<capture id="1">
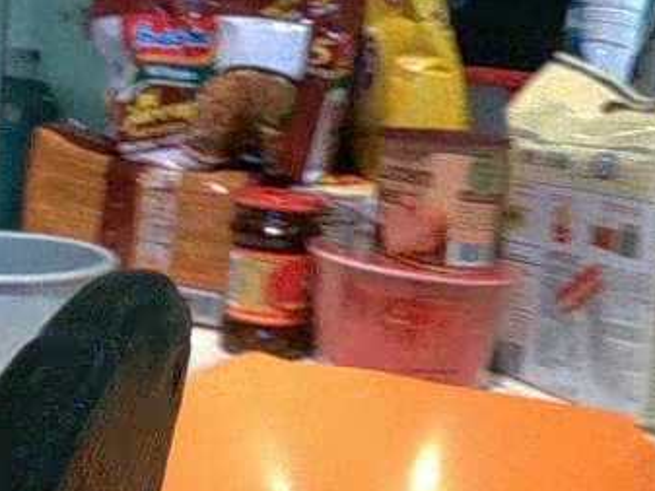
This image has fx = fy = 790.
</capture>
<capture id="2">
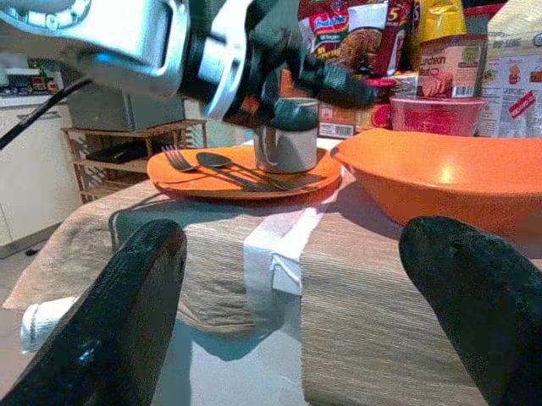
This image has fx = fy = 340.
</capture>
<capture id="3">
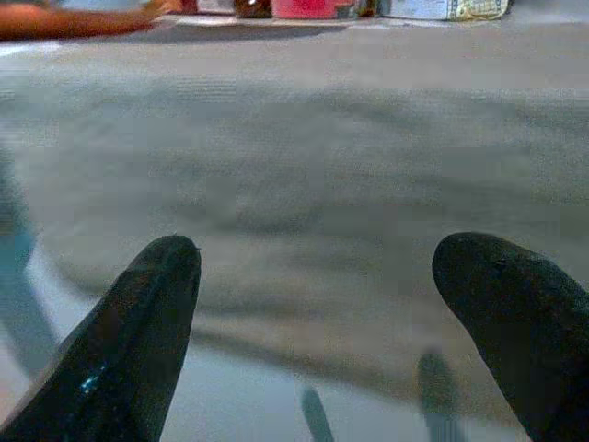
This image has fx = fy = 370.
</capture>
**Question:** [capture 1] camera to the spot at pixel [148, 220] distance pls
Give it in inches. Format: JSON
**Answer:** {"value_in": 22.3}

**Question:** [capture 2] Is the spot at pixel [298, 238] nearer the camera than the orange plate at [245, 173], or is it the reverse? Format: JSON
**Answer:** {"value": "spot at pixel [298, 238]"}

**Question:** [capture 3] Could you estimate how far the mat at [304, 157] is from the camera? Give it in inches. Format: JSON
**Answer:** {"value_in": 5.8}

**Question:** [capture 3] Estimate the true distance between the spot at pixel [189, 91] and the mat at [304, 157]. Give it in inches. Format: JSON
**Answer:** {"value_in": 2.0}

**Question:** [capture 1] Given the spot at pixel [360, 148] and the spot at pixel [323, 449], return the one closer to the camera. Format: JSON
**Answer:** {"value": "spot at pixel [323, 449]"}

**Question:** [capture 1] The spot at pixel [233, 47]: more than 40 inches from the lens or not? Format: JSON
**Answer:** {"value": false}

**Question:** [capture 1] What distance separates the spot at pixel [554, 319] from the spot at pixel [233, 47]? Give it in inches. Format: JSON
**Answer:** {"value_in": 11.1}

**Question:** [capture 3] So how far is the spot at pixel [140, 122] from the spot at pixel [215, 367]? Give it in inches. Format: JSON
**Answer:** {"value_in": 6.9}

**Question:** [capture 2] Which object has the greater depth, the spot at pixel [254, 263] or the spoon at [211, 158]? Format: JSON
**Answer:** {"value": "spoon at [211, 158]"}

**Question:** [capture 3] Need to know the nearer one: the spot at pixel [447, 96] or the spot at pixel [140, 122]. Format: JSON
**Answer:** {"value": "spot at pixel [447, 96]"}

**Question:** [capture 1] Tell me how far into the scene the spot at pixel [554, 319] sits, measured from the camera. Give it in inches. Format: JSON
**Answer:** {"value_in": 20.2}

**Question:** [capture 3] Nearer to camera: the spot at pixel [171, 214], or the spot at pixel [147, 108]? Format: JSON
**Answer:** {"value": "spot at pixel [147, 108]"}

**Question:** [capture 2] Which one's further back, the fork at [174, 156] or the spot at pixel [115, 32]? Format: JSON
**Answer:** {"value": "fork at [174, 156]"}

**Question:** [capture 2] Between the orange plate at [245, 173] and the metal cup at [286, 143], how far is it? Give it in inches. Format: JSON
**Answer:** {"value_in": 2.3}

